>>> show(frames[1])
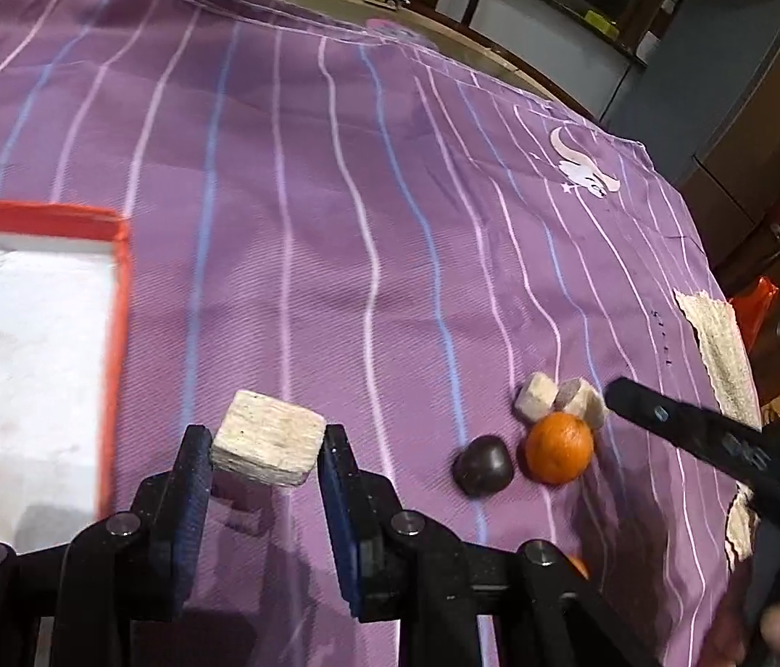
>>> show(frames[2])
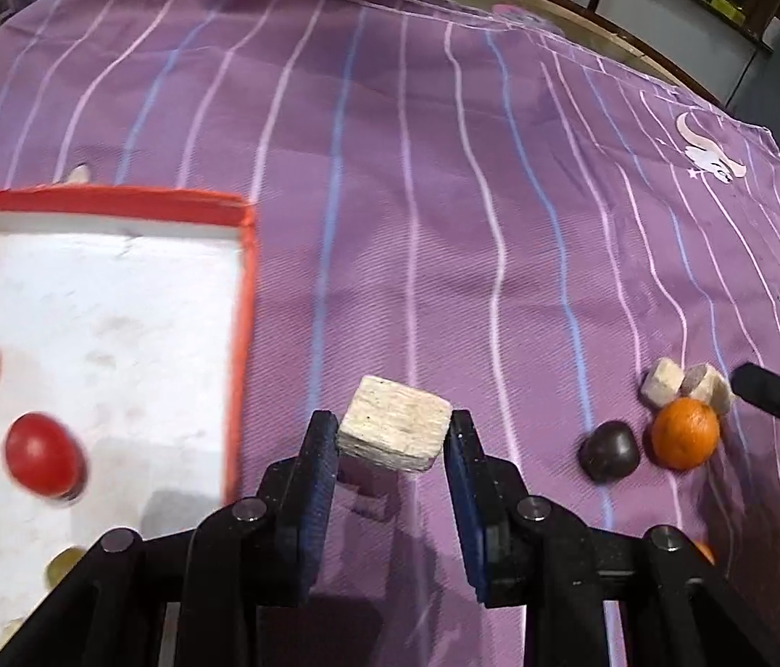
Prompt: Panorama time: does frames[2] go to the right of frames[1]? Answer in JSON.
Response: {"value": "no"}

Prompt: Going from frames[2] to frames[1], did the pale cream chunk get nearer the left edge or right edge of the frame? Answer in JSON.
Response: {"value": "left edge"}

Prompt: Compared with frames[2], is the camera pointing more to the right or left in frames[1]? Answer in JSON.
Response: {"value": "right"}

